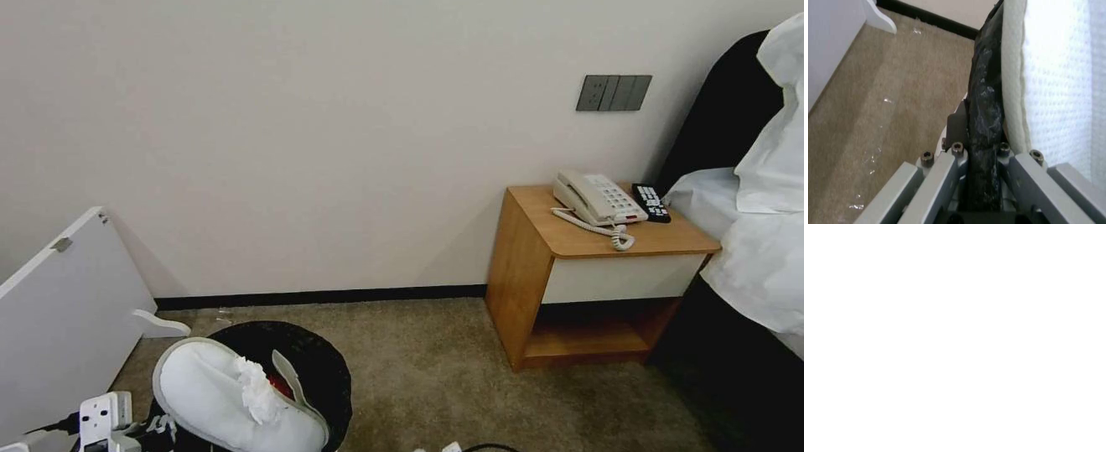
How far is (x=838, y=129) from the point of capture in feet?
1.63

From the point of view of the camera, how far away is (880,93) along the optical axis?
581mm

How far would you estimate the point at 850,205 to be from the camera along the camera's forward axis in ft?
1.41

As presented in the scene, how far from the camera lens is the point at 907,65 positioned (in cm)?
65.9

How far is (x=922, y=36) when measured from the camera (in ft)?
2.45

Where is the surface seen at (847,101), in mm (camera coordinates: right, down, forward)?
(-394, -30, 540)

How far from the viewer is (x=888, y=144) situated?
51.5cm

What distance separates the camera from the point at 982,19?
2.448ft

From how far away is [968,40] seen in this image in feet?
2.65

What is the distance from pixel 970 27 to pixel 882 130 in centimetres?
55.8

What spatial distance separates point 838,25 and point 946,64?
0.42 metres

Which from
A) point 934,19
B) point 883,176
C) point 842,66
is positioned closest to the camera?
point 883,176

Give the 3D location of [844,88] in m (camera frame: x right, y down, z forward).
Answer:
(-0.414, -0.066, 0.556)

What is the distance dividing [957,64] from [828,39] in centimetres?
48.9

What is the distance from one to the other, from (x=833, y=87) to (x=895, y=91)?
0.22 meters

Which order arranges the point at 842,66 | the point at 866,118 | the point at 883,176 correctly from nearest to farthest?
1. the point at 883,176
2. the point at 866,118
3. the point at 842,66

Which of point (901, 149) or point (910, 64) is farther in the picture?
point (910, 64)

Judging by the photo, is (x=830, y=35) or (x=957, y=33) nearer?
(x=830, y=35)

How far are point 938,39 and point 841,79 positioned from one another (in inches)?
17.22

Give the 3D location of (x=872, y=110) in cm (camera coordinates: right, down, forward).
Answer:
(-30.4, -0.6, 54.8)

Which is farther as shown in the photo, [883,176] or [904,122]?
[904,122]

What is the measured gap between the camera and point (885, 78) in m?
0.61

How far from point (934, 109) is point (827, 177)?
36.6 centimetres
